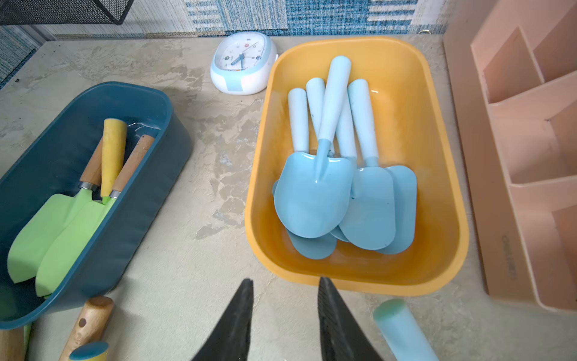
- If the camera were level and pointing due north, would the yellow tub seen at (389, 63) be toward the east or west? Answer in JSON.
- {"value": "east"}
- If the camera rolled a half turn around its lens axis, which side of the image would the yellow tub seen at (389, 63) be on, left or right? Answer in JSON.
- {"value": "left"}
